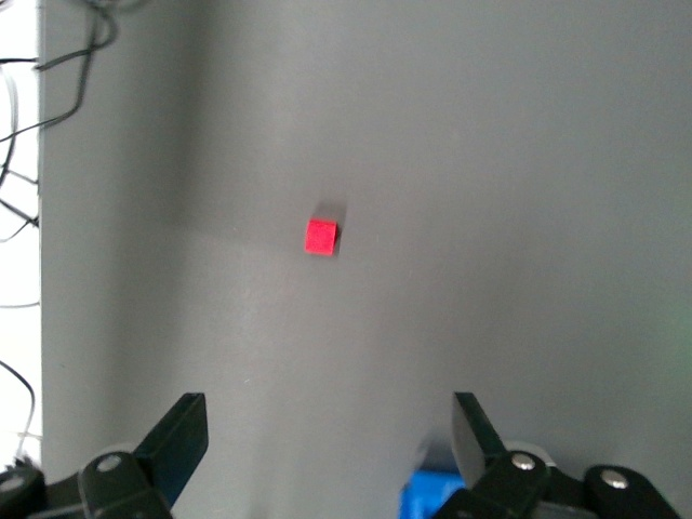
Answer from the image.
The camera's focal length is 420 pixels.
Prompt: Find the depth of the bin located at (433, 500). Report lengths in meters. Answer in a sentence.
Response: The camera is separated from the bin located at (433, 500) by 0.606 meters.

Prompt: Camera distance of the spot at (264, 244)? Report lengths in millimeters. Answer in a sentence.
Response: In this image, the depth of the spot at (264, 244) is roughly 569 millimeters.

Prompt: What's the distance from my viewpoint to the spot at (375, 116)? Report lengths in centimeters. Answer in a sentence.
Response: The distance from the camera to the spot at (375, 116) is 51.8 centimeters.

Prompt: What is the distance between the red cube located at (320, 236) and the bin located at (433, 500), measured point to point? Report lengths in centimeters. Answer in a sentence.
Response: The estimated distance from the bin located at (433, 500) to the red cube located at (320, 236) is 41.8 centimeters.

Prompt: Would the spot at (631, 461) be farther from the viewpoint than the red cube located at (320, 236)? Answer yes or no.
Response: yes

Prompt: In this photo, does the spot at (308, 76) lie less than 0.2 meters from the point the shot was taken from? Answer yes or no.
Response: no

